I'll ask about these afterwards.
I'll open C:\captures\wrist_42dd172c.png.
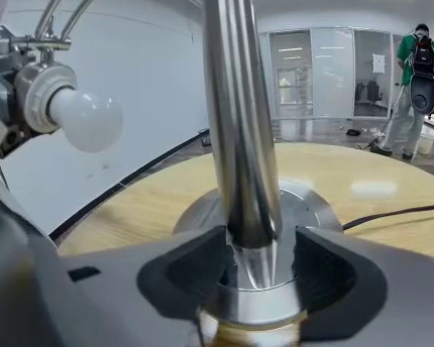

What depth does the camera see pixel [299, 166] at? Estimated at 0.25 m.
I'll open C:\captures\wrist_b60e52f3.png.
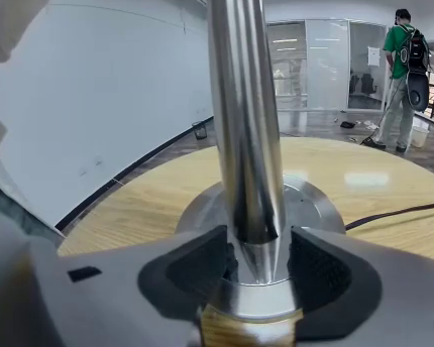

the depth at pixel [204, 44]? I'd say 2.93 m.
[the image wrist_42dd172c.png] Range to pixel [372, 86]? 2.07 m or so.
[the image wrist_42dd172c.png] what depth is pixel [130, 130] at Somewhere near 1.97 m.
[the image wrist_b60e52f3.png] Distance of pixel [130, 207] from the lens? Pixel [130, 207] sits about 0.24 m away.
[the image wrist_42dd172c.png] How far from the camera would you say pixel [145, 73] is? It's about 1.95 m away.
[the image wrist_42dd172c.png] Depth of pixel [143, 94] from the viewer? It's 2.02 m away.
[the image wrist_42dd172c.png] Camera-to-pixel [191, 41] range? The camera is 2.49 m from pixel [191, 41].
